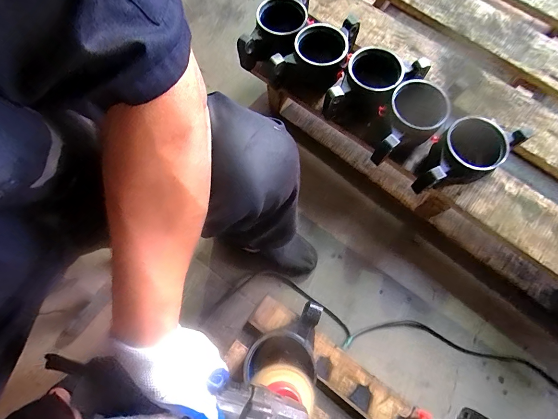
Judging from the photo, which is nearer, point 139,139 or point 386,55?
point 139,139

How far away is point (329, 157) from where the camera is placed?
0.796 m

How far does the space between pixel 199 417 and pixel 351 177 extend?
0.631 meters

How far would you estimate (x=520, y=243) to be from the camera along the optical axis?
605mm

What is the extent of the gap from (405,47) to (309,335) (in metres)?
0.744

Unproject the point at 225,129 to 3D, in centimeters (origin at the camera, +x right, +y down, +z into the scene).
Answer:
(-4.7, -7.0, 25.7)

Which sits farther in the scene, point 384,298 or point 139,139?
point 384,298

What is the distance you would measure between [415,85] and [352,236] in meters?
0.360

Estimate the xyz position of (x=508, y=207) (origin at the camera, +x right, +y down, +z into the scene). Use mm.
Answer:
(494, -4, 631)

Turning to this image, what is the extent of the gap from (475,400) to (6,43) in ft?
2.872

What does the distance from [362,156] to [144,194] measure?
25.75 inches

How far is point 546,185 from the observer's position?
765 mm

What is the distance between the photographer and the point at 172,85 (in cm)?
19.4

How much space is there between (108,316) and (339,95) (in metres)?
0.717

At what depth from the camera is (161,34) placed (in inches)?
7.14

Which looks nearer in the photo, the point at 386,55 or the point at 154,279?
the point at 154,279

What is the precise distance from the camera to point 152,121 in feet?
0.645

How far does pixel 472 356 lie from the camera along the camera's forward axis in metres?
0.646

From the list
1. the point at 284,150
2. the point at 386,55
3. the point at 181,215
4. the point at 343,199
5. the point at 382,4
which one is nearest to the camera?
the point at 181,215

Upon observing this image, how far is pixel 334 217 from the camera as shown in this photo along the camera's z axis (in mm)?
738

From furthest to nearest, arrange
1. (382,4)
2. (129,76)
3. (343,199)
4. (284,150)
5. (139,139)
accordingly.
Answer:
(382,4) > (343,199) > (284,150) > (139,139) > (129,76)

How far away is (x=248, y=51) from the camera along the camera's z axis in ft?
2.114

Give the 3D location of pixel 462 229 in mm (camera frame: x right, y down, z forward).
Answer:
(444, 48, 712)
